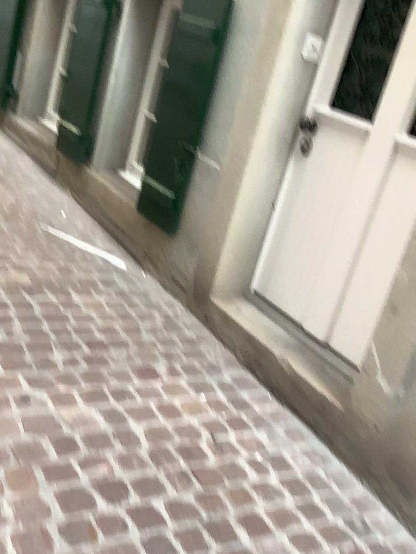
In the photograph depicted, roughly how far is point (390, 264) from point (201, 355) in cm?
82

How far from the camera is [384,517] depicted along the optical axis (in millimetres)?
2161

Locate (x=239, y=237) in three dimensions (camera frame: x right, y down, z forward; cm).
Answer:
(13, -17, 304)

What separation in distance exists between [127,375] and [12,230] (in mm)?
1238

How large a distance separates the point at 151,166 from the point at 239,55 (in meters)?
0.72

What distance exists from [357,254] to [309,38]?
0.88 meters

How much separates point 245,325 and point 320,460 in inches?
27.3

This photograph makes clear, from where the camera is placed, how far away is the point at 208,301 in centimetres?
309

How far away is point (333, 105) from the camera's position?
9.31ft

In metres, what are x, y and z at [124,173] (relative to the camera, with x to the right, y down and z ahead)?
(-0.46, -0.57, 4.04)

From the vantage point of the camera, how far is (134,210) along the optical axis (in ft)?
12.2

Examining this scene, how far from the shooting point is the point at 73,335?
8.76 feet

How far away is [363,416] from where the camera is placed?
2325mm

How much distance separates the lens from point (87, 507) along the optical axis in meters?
1.84

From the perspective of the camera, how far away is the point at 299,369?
104 inches

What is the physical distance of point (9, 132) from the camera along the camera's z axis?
468 centimetres

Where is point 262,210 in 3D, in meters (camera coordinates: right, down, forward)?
(0.23, -0.28, 3.05)
